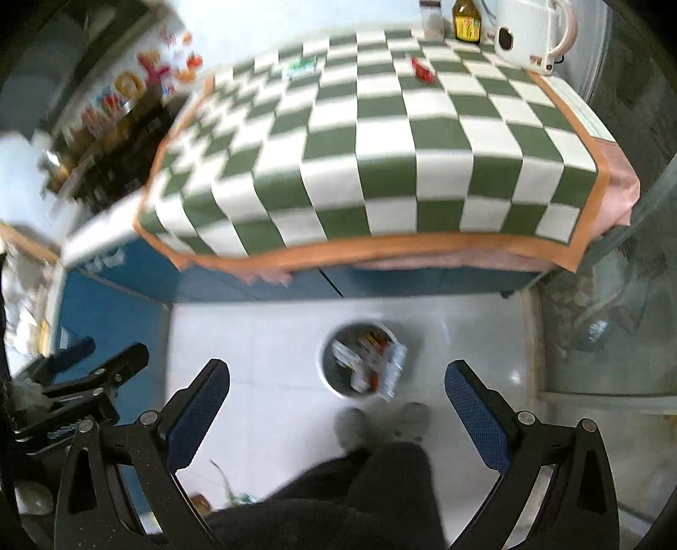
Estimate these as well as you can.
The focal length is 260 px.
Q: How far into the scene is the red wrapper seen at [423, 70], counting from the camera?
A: 34.8 centimetres.
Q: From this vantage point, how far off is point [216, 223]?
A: 43.3 centimetres.
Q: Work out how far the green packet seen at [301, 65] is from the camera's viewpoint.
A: 49.3 centimetres.
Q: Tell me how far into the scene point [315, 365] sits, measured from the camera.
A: 104.3 centimetres.
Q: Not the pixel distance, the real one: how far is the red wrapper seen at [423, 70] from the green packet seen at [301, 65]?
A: 33.4 centimetres.
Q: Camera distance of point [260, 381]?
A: 108.3 centimetres.
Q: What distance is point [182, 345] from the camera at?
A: 126.1 centimetres.
